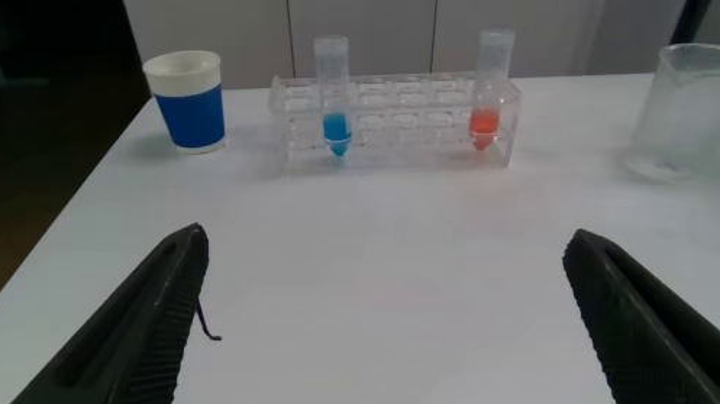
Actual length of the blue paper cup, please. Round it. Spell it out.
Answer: Four inches.
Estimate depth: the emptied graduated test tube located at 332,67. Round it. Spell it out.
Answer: Seventeen inches.
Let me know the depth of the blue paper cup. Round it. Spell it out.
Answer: Twenty inches.
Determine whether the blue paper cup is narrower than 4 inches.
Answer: Yes.
